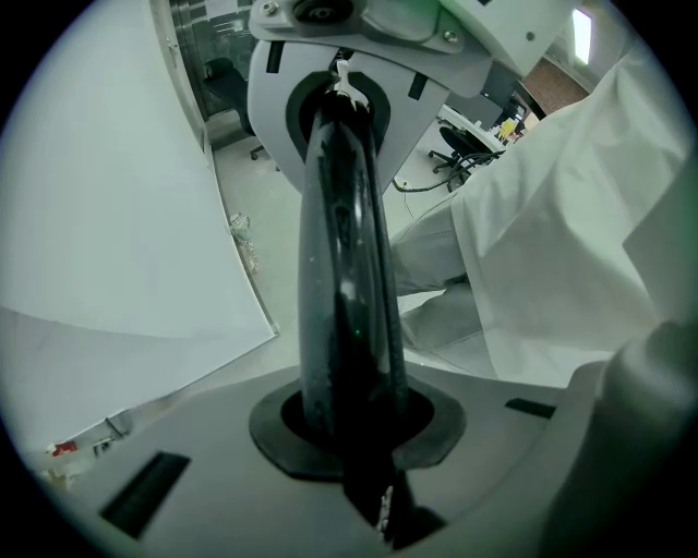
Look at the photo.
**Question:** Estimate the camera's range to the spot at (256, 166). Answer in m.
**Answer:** Approximately 1.309 m

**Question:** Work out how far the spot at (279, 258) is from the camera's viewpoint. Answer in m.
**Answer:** Approximately 1.086 m

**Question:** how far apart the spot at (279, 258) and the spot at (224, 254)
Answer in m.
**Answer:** Approximately 0.369 m

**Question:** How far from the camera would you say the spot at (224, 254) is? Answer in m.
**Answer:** Approximately 0.895 m

